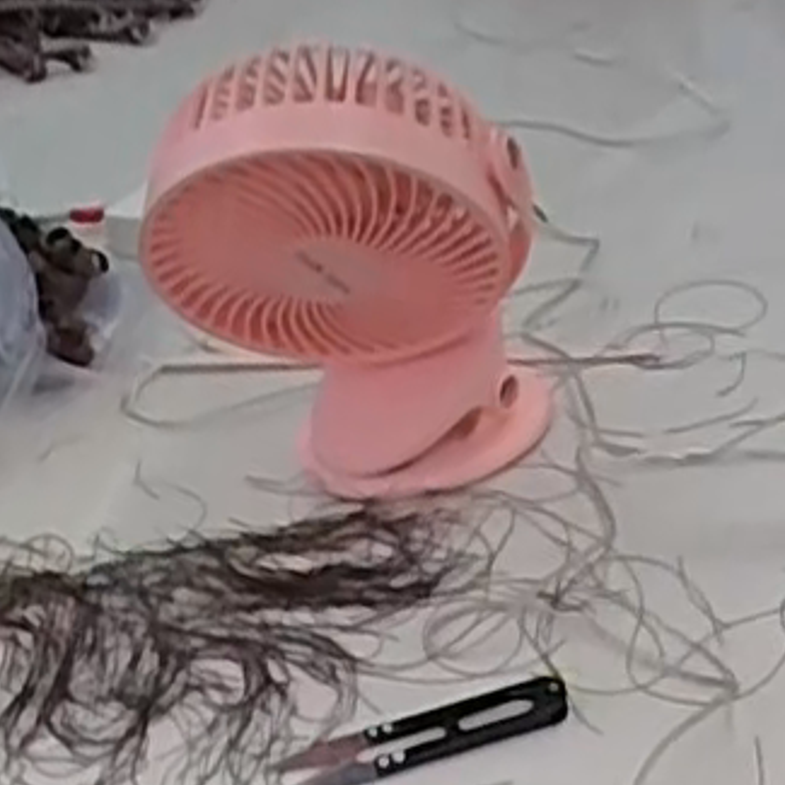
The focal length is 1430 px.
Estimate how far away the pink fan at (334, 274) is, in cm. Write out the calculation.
Opposite edges: (345, 48), (345, 497)
Real size ≈ 17.7 cm
Size in the image = 497 - 48 = 449 px
Depth = focal length × real size / size in the image = 1430 × 17.7 / 449 = 56.4 cm
